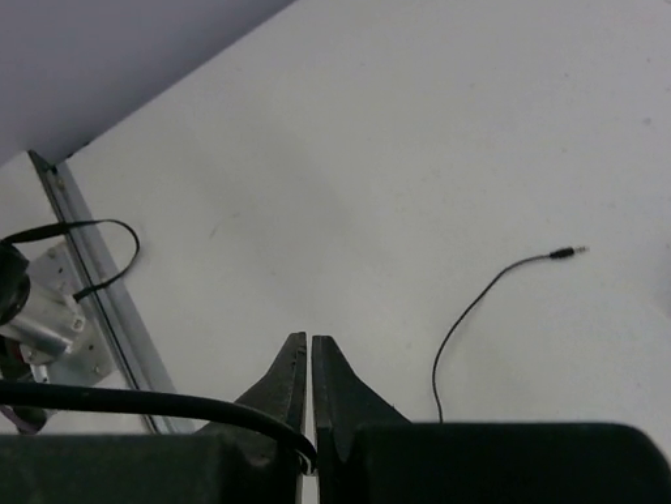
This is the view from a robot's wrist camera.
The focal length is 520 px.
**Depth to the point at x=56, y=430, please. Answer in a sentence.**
From the lens, the point at x=56, y=430 is about 0.505m away.

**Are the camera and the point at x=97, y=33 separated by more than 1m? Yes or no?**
No

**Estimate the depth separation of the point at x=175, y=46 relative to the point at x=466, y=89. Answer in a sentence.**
The front-to-back separation from the point at x=466, y=89 back to the point at x=175, y=46 is 0.138m.

